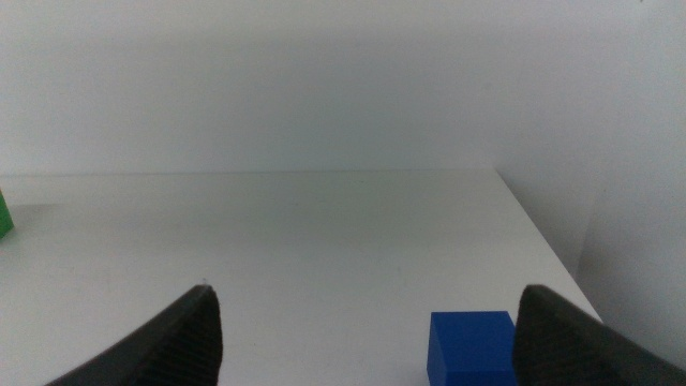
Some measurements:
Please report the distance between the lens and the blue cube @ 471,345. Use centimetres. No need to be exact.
around 28 centimetres

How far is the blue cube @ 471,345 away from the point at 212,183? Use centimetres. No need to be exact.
around 44 centimetres

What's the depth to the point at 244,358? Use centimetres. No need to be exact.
around 35 centimetres

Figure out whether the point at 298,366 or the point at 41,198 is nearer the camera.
the point at 298,366

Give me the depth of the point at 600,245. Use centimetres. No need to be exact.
around 67 centimetres

